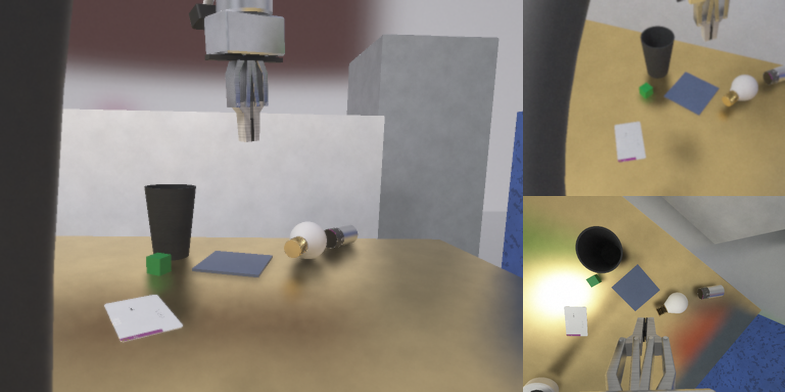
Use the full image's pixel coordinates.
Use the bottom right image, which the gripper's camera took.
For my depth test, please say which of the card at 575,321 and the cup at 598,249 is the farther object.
the card
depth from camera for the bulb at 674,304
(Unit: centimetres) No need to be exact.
31 cm
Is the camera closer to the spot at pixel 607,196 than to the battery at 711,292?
yes
